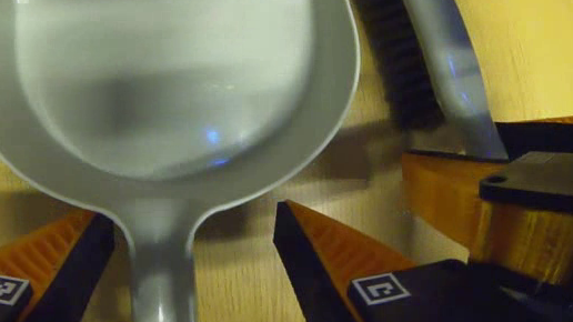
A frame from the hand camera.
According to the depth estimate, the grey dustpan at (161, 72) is 6.1 in from the camera.
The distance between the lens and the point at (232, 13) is 6.3 in.
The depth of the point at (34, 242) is 3.9 in.
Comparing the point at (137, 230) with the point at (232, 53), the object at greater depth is the point at (232, 53).
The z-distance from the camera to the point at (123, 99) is 6.0 in.
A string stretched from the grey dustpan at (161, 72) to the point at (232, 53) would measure 1.4 in.
